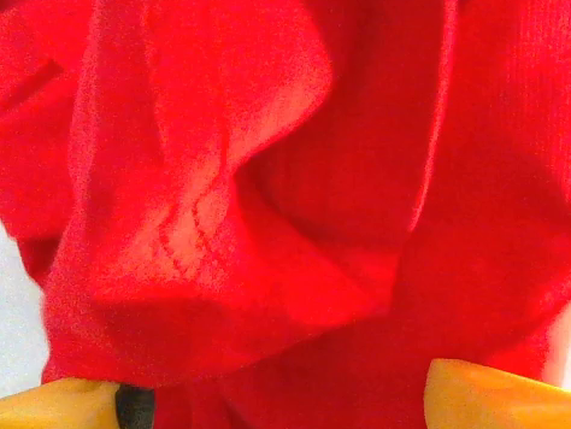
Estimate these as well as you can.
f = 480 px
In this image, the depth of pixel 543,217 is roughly 8.2 cm.
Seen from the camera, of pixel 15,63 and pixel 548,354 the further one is pixel 15,63.
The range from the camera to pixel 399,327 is 10.0 cm.
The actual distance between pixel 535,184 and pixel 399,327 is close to 4.0 cm.
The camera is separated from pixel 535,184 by 7.9 cm.
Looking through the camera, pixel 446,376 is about 8.4 cm away.
